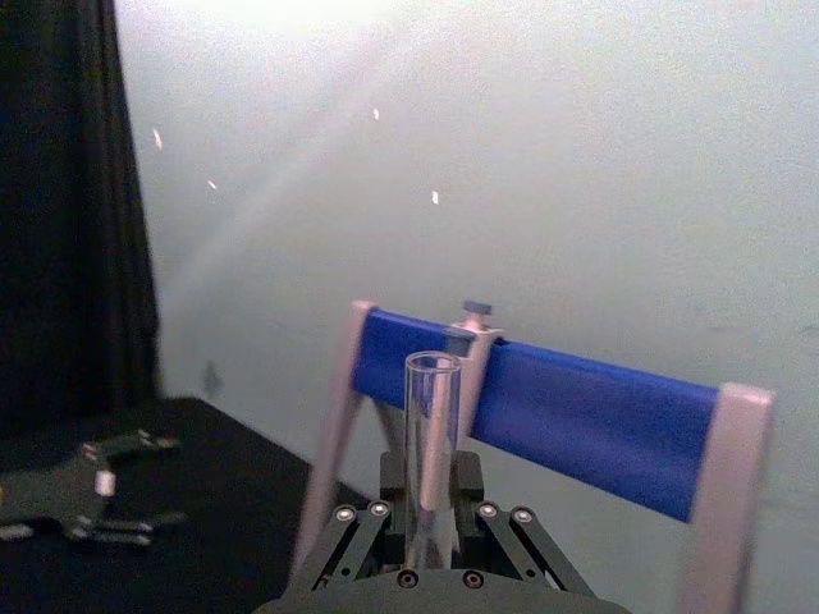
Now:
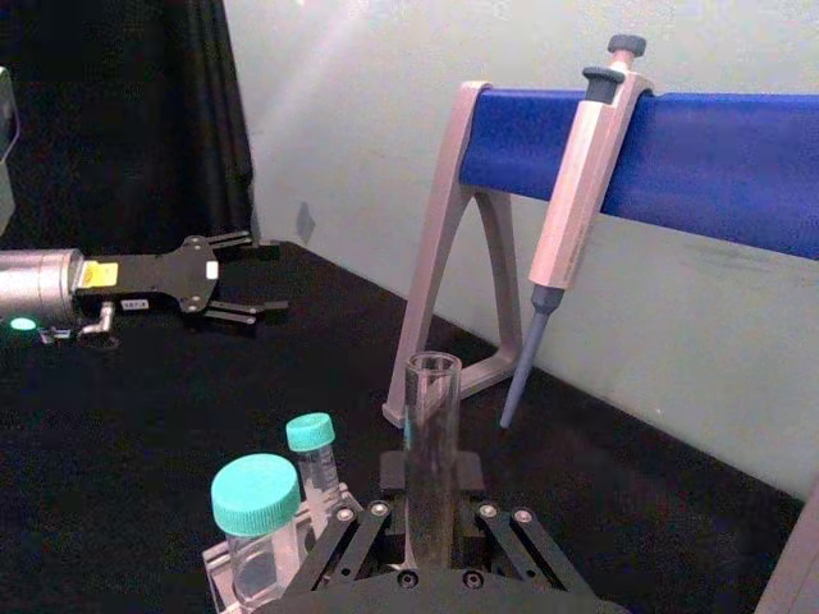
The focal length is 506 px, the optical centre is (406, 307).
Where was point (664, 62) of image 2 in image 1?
[518, 285]
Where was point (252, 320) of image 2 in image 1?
[147, 540]
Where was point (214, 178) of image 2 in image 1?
[116, 334]
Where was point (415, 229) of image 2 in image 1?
[319, 397]
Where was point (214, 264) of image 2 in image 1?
[107, 475]
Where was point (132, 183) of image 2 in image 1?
[23, 342]
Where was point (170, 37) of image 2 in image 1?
[80, 202]
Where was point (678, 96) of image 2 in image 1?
[521, 347]
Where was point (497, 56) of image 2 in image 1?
[386, 260]
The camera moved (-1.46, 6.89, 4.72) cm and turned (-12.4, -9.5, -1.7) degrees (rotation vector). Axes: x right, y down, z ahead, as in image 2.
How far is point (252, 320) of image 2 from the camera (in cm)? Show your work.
Same point in image 1: (147, 540)
Lens distortion: small
Corrected for the turn = (147, 540) rotated by (12.4, 9.5, 1.7) degrees = (254, 402)
Disparity in y = 402 − 320 = 82 px
Pixels from centre = 402 − 307 = 95 px
Depth = (focal length × move down − pixels from centre × move ahead) / disparity = (506 × 6.89 − 95 × 4.72) / 82 = (3486.34 − 448.4) / 82 = 3037.94 / 82 = 37.0 cm
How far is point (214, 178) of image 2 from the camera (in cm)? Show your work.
Same point in image 1: (116, 334)
Lens distortion: small
Corrected for the turn = (116, 334) rotated by (12.4, 9.5, 1.7) degrees = (217, 219)
Disparity in y = 219 − 178 = 41 px
Pixels from centre = 219 − 307 = -88 px
Depth = (focal length × move down − pixels from centre × move ahead) / disparity = (506 × 6.89 − (-88) × 4.72) / 41 = (3486.34 − (-415.36)) / 41 = 3901.7 / 41 = 95.2 cm
